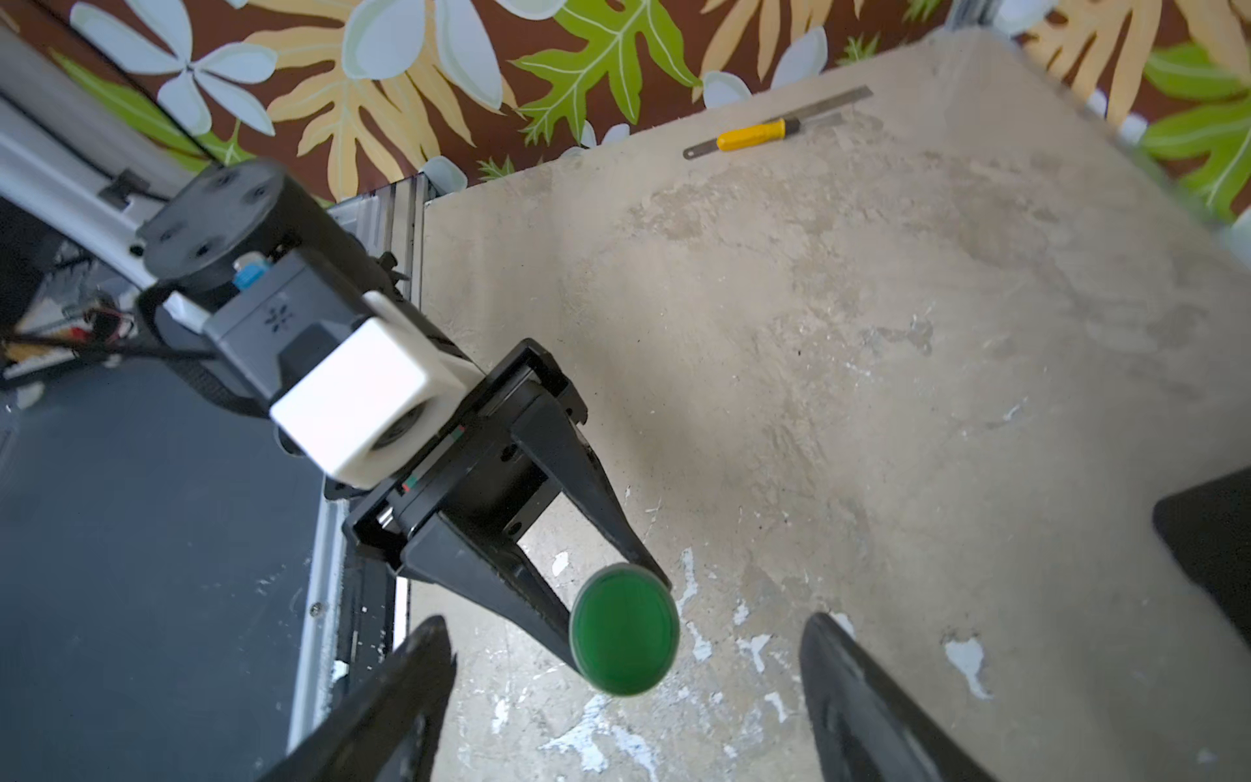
Question: Looking at the picture, what's the actual width of the lid, in cm? Just the number.
Answer: 3.3

Question: Find the depth of the lid. Answer in cm. Just the number.
Answer: 12.9

